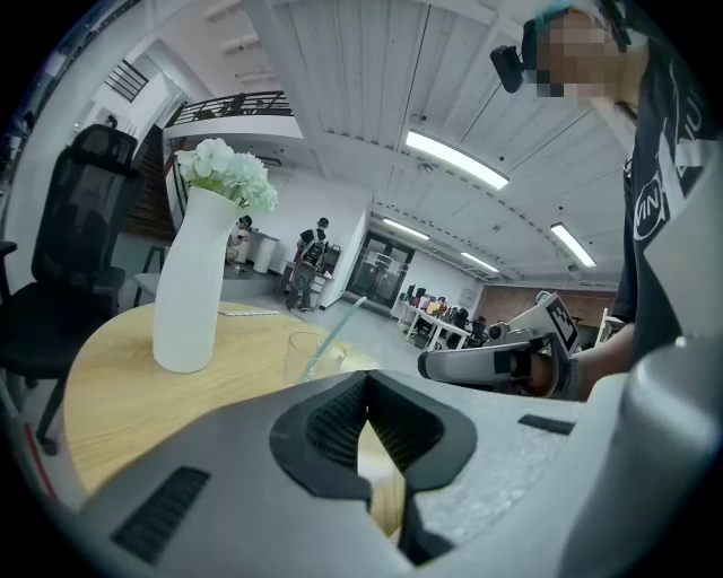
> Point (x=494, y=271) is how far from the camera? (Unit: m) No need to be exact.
4.52 m.
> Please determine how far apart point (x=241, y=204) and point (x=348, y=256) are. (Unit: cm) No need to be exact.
376 cm.
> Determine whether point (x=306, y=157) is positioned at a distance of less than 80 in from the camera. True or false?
False.
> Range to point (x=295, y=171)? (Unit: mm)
3441 mm.
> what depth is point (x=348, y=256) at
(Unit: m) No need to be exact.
3.91 m.
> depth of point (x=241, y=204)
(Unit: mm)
194 mm.
